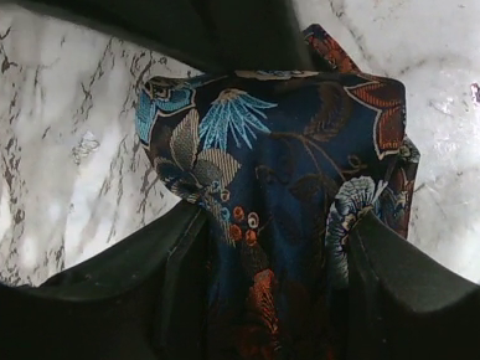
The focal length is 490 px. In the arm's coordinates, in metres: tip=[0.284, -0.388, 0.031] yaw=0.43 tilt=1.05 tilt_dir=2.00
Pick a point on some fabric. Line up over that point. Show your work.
Fabric: at (289, 154)
Where the gripper would land: (281, 196)
Gap right in the image ≈ 0.005 m
Gap up in the image ≈ 0.006 m
Image right, in the arm's axes = (cos(yaw), sin(yaw)) = (cos(0.43), sin(0.43)) = (0.909, 0.417)
Image up, in the arm's axes = (-sin(yaw), cos(yaw)) = (-0.417, 0.909)
Move = gap right · image right + gap up · image up = 0.005 · (0.909, 0.417) + 0.006 · (-0.417, 0.909) = (0.002, 0.008) m
Target = tip + move = (0.284, -0.388) + (0.002, 0.008) = (0.286, -0.380) m
Length of the move = √(0.002² + 0.008²) = 0.008 m
Lined up before the move (within 0.02 m)? 0.008 < 0.02, so yes
